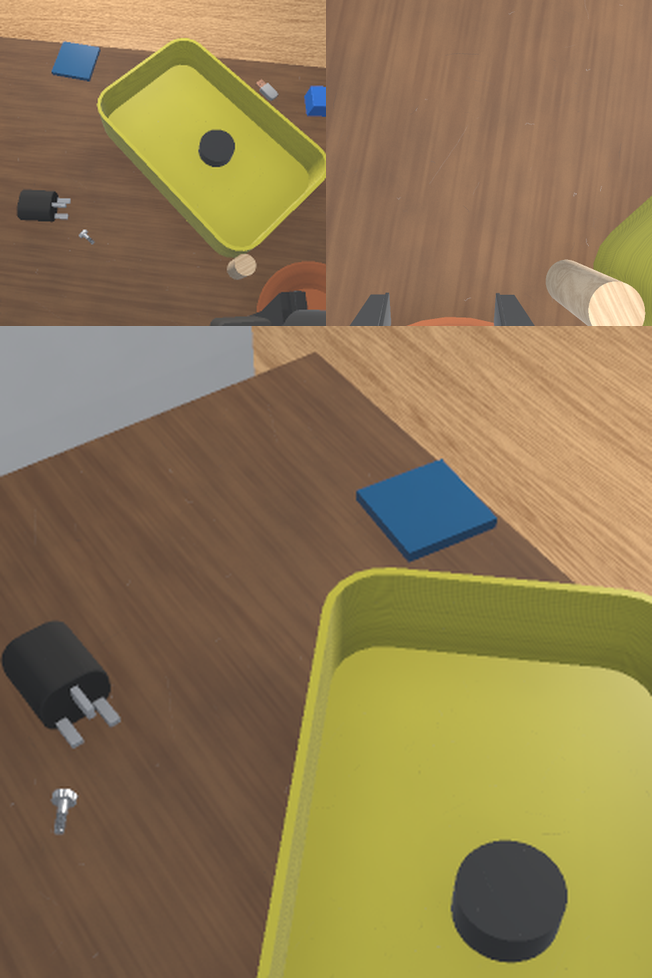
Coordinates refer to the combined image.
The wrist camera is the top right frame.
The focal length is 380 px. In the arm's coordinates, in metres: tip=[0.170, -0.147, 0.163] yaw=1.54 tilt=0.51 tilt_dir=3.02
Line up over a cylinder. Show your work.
Cylinder: pixel (596, 300)
Going straight down, the gripper lands at: (434, 254)
Gap right in the image ≈ 0.066 m
Gap up in the image ≈ -0.011 m
Image right, in the arm's axes = (cos(yaw), sin(yaw)) = (cos(1.54), sin(1.54)) = (0.031, 1.000)
Image up, in the arm's axes = (-sin(yaw), cos(yaw)) = (-1.000, 0.031)
Move = gap right × image right + gap up × image up = 0.066 × (0.031, 1.000) + (-0.011) × (-1.000, 0.031) = (0.013, 0.066) m
New position = tip + move = (0.170, -0.147) + (0.013, 0.066) = (0.183, -0.081) m
Length of the move = √(0.013² + 0.066²) = 0.067 m
Lined up already (within 0.02 m)? 0.067 ≥ 0.02, so no
